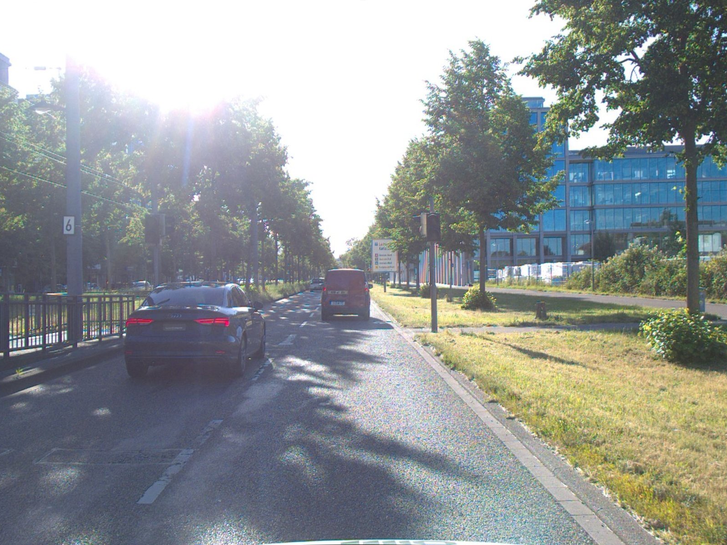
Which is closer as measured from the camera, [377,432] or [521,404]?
[377,432]

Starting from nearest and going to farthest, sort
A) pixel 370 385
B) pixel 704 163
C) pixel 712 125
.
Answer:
pixel 370 385 < pixel 712 125 < pixel 704 163

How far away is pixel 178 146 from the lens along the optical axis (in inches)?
812

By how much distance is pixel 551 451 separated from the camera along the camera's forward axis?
6447 millimetres

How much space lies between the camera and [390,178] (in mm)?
62479

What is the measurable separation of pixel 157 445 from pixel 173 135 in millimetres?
14777

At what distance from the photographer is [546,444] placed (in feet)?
21.7

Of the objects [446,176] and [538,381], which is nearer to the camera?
[538,381]

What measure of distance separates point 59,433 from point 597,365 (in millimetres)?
8826

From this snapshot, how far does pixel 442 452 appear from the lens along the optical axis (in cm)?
660

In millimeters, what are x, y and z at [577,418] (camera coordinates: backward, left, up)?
(-7318, -2131, -1383)

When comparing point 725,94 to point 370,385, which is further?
point 725,94

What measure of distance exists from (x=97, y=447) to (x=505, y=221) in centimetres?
2633

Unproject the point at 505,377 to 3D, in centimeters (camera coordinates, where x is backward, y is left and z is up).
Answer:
(-1030, -198, -140)

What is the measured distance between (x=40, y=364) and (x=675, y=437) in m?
9.55

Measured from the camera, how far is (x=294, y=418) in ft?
26.9

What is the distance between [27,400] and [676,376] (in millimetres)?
9284

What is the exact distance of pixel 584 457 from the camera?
19.9 ft

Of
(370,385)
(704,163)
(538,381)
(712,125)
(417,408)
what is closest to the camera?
(417,408)

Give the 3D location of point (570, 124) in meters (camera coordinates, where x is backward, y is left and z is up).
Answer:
(-15.81, -4.47, 3.05)

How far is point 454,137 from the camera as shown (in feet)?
108

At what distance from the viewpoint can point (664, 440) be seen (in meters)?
6.62

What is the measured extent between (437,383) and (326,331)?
11.2 metres
